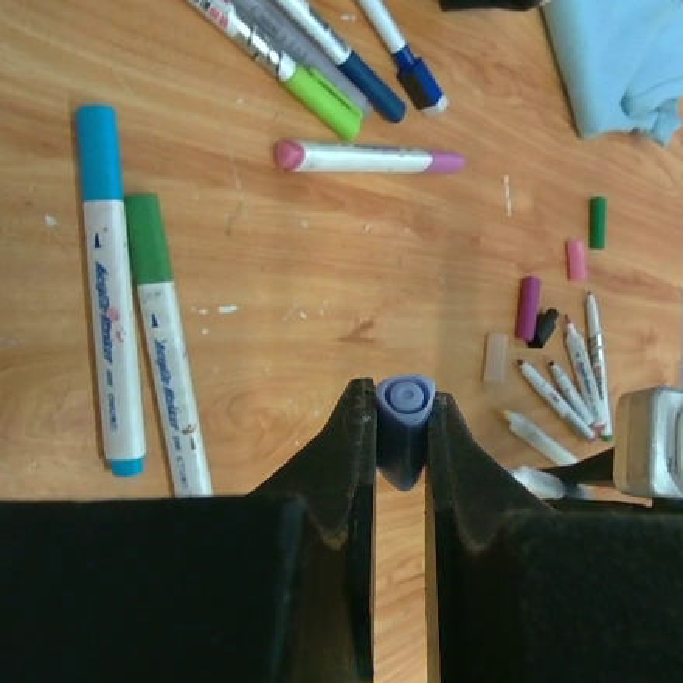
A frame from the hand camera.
The distance from the camera to the blue pen cap at pixel (98,151) is 19 cm.
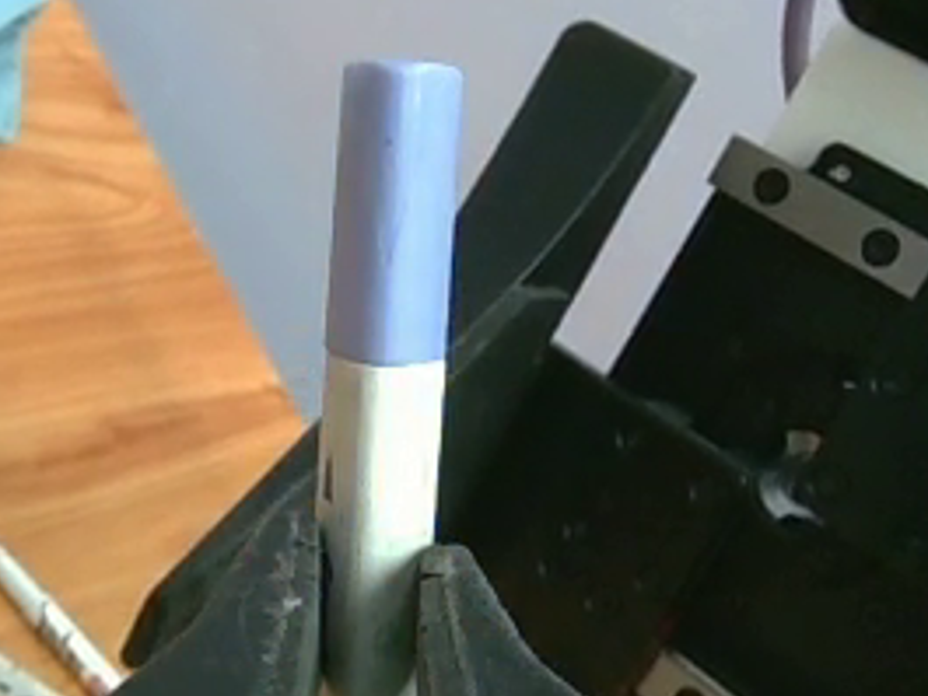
The distance from the camera to the blue pen cap is 13 cm.
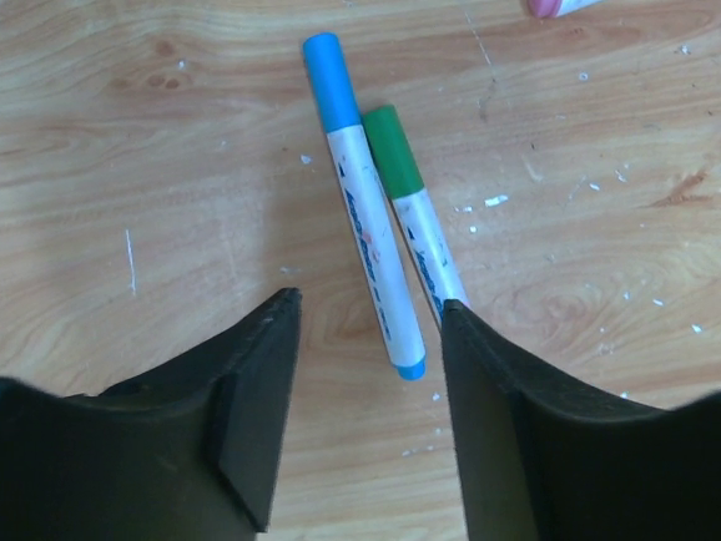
The distance from the camera to the lighter blue cap at pixel (411,373) is 18 cm.
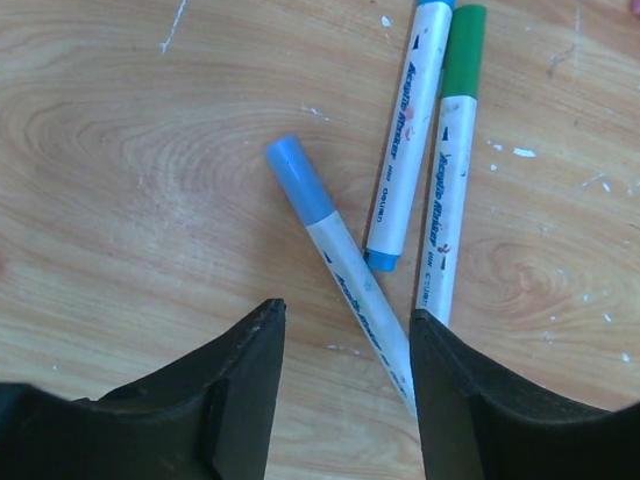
The distance from the camera to the blue pen cap at pixel (290,164) is 15 cm.
